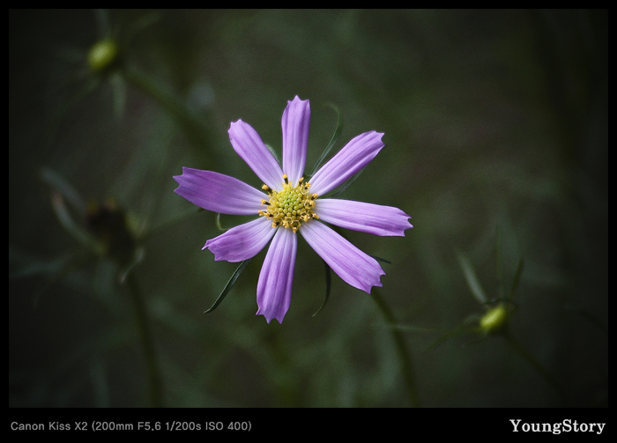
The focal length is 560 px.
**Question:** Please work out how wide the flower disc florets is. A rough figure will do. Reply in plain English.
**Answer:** The width across the flower disc florets works out to 17 mm.

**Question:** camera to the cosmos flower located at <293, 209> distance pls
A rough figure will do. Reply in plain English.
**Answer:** The estimated depth of the cosmos flower located at <293, 209> from the camera is 158 mm.

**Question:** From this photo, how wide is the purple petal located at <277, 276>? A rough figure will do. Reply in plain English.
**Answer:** For the purple petal located at <277, 276>, the width is 9 mm.

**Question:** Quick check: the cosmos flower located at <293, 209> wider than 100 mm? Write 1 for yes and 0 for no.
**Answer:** 0

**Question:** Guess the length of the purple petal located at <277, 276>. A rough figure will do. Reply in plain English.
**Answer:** A ruler laid along the purple petal located at <277, 276> would read about 25 mm.

